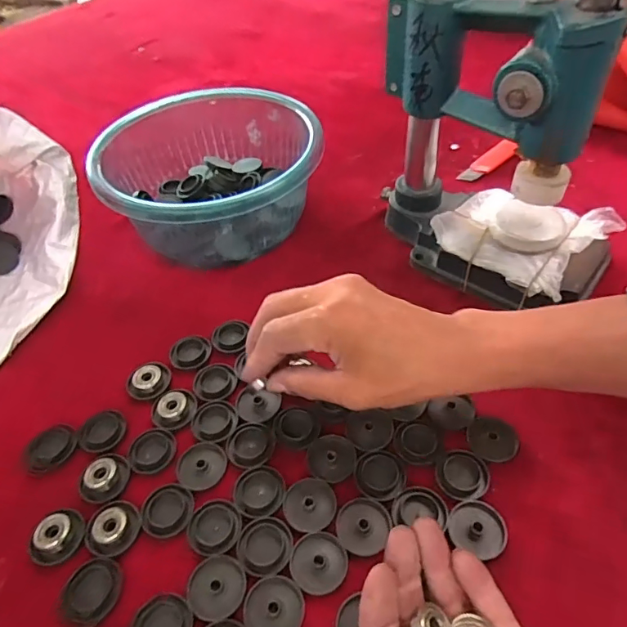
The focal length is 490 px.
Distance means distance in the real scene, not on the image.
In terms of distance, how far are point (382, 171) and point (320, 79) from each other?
0.241m

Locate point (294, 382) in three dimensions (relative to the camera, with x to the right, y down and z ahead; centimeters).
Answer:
(-1.2, 4.4, 30.7)

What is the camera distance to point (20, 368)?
1.296 feet

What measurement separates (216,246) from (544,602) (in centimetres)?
36.8

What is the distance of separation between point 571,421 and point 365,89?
1.780 ft

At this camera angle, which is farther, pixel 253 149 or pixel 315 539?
pixel 253 149

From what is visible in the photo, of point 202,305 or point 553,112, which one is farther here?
point 202,305

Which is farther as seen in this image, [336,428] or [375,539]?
[336,428]

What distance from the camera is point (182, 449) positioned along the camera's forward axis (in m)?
0.337

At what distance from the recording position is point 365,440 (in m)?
0.334

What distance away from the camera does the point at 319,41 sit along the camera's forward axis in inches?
32.49

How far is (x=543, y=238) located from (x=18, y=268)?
47.9 cm

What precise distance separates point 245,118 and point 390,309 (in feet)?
1.146

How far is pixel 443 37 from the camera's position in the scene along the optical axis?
0.342 meters

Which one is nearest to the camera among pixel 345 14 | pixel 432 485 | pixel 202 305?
pixel 432 485

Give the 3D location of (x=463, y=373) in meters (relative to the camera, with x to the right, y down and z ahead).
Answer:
(0.084, 0.034, 0.273)

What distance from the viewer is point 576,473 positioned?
0.310m

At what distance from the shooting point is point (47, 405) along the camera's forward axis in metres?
0.376

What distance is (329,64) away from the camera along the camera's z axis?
0.753 meters

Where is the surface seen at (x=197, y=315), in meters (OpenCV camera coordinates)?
(-0.099, 0.002, 0.418)

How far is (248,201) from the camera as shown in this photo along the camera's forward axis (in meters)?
0.394

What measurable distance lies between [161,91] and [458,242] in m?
0.552

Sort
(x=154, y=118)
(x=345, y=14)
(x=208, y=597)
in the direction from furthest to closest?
(x=345, y=14) → (x=154, y=118) → (x=208, y=597)
